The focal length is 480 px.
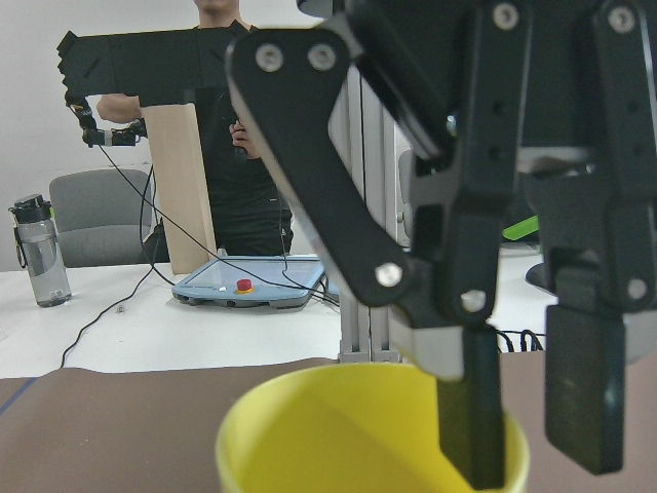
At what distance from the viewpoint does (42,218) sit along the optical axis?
0.99m

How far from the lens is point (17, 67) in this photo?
220.8 centimetres

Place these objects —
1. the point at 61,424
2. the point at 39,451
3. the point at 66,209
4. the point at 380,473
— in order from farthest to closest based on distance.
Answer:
1. the point at 66,209
2. the point at 61,424
3. the point at 39,451
4. the point at 380,473

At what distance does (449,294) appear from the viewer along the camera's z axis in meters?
0.11

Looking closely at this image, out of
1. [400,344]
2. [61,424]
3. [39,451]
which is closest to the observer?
[400,344]

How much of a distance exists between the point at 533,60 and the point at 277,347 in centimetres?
73.9

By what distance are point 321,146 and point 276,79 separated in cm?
1.6

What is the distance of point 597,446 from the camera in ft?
0.40

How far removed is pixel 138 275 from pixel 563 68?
119.9cm

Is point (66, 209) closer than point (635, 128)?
No

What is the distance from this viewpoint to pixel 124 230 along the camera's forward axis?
2.14 meters

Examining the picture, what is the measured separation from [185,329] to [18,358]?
0.28 m

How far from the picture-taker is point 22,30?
2162 millimetres

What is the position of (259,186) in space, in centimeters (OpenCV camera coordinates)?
(-21.3, -19.2, 145.5)

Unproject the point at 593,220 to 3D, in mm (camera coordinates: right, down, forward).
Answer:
(65, -7, 117)

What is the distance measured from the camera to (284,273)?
1.04 m

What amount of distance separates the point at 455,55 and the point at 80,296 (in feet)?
3.78

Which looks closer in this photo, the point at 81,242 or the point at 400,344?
the point at 400,344

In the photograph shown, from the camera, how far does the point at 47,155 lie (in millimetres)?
2340

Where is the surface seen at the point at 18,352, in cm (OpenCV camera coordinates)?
(-54.7, 18.3, 83.9)

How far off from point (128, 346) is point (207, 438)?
458 millimetres

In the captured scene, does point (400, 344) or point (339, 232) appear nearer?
point (339, 232)

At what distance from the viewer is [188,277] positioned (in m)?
1.05
